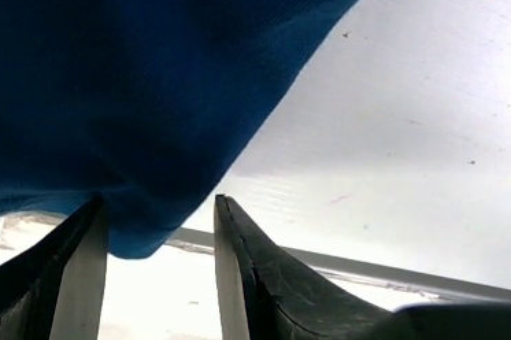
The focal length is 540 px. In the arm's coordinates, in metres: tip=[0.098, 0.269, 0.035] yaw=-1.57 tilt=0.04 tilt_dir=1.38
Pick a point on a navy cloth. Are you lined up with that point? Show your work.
Navy cloth: pixel (10, 8)
Spot straight below the gripper: (160, 209)
Offset right in the picture ~ -0.019 m
Offset up in the picture ~ 0.076 m
Picture right, in the arm's axes = (cos(yaw), sin(yaw)) = (cos(-1.57), sin(-1.57)) = (0.001, -1.000)
Picture up, in the arm's axes = (-sin(yaw), cos(yaw)) = (1.000, 0.001)
Move = offset right * picture right + offset up * picture up = -0.019 * (0.001, -1.000) + 0.076 * (1.000, 0.001) = (0.076, 0.019) m
Target = tip + move = (0.098, 0.269) + (0.076, 0.019) = (0.174, 0.288) m
Length of the move = sqrt(0.076**2 + 0.019**2) = 0.078 m
Lined up (within 0.02 m)? 0.078 >= 0.02, so no
